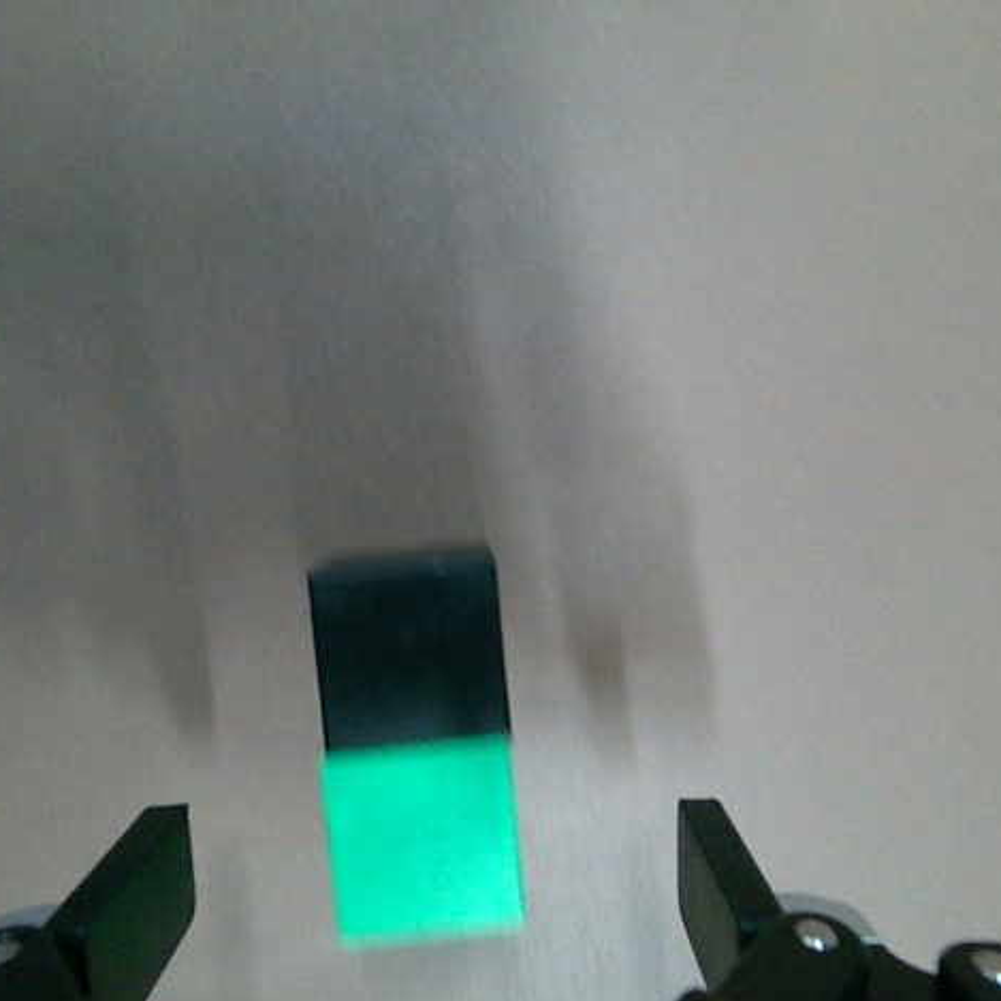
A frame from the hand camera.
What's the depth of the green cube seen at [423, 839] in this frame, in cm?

14.0

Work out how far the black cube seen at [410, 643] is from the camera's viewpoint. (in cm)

14.0

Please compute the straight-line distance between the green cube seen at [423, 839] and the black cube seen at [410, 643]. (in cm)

3.3

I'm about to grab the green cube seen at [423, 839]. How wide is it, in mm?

31

